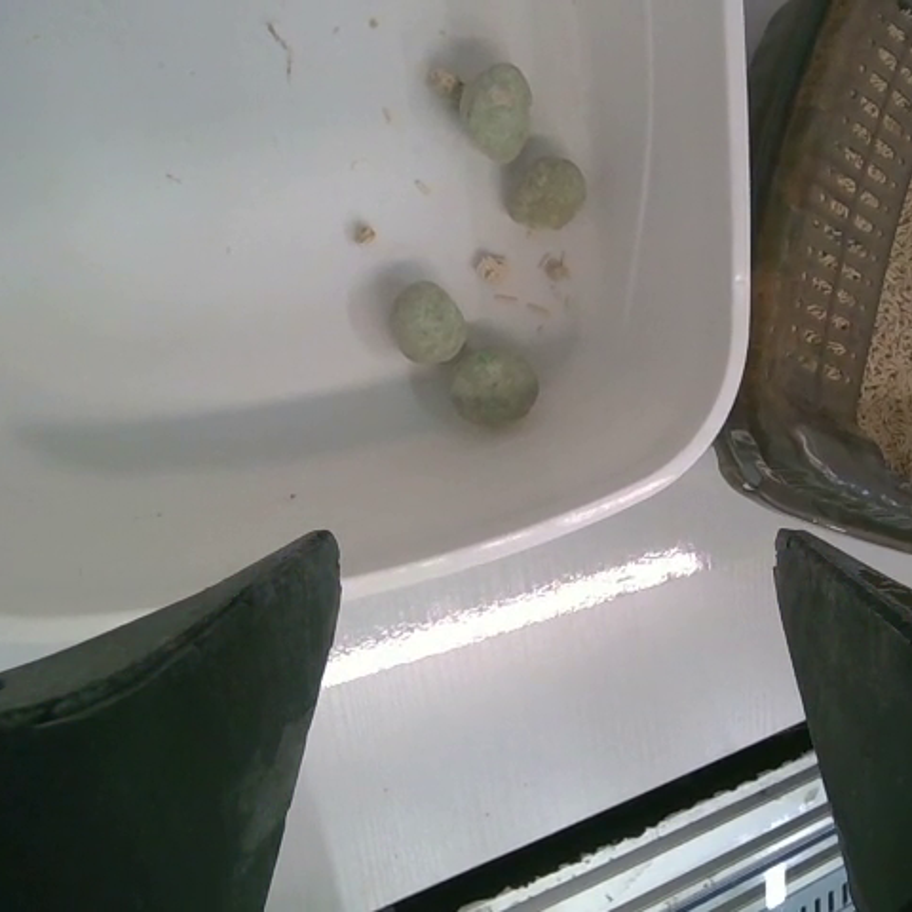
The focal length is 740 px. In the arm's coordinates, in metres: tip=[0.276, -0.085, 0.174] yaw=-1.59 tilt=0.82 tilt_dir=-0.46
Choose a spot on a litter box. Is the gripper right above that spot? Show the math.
Litter box: at (795, 451)
Going straight down, the gripper lands at: (392, 448)
Error right in the image ≈ 0.138 m
Error up in the image ≈ 0.000 m
Image right, in the arm's axes = (cos(yaw), sin(yaw)) = (cos(-1.59), sin(-1.59)) = (-0.019, -1.000)
Image up, in the arm's axes = (-sin(yaw), cos(yaw)) = (1.000, -0.019)
Move = error right × image right + error up × image up = 0.138 × (-0.019, -1.000) + 0.000 × (1.000, -0.019) = (-0.003, -0.138) m
Target = tip + move = (0.276, -0.085) + (-0.003, -0.138) = (0.273, -0.223) m
Distance to move = √((-0.003)² + (-0.138)²) = 0.138 m
Lined up (within 0.02 m)? 0.138 ≥ 0.02, so no
